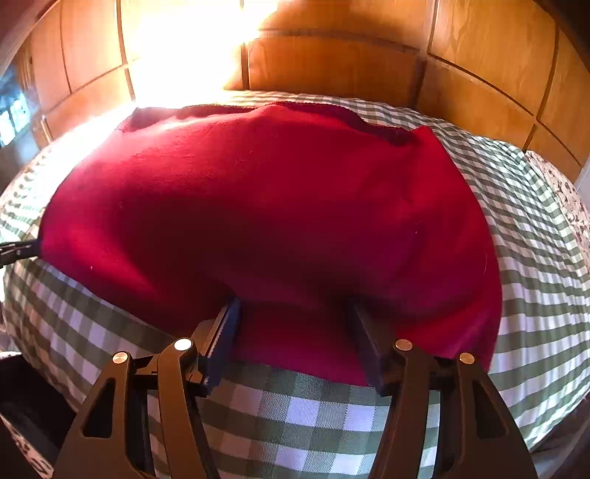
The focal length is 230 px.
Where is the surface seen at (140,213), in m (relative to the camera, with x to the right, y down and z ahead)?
(-0.099, -0.021, 0.119)

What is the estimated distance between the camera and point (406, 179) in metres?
0.141

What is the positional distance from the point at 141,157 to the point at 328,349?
19.1 cm

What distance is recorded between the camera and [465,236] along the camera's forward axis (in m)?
0.108

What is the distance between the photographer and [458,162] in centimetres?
24.6

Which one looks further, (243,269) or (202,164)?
(202,164)

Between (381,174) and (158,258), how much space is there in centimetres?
15.1

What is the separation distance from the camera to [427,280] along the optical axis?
0.101 metres

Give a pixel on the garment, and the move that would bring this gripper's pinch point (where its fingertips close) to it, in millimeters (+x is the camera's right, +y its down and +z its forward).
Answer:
(266,206), offset (-17, -58, -11)

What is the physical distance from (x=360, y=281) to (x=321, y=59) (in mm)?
477

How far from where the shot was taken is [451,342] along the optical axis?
0.299ft

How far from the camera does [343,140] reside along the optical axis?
0.542 feet

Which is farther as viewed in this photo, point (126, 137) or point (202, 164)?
point (126, 137)

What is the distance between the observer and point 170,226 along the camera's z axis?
11.7 cm

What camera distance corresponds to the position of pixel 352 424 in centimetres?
8.4

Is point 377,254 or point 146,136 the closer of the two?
point 377,254

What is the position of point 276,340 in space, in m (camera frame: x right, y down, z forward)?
(-0.009, 0.045, 0.102)

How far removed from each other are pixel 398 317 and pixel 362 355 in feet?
0.106

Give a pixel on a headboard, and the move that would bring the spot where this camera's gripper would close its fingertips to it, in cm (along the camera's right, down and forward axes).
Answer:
(332, 63), offset (7.6, -42.1, 22.8)
